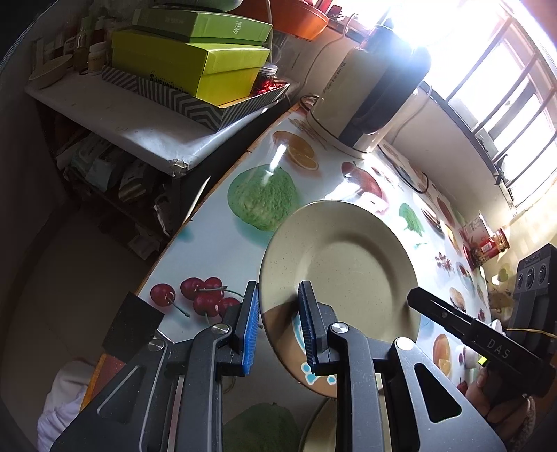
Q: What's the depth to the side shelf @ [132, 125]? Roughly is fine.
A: approximately 20 cm
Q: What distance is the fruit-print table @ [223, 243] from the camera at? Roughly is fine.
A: approximately 17 cm
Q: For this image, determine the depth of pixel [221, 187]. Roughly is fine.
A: approximately 20 cm
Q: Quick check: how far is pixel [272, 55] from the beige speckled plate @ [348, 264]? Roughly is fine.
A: approximately 43 cm
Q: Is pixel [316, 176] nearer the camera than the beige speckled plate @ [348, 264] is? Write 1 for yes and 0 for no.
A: 0
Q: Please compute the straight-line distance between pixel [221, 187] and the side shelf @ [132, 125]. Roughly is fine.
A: approximately 16 cm
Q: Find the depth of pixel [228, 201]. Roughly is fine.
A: approximately 20 cm
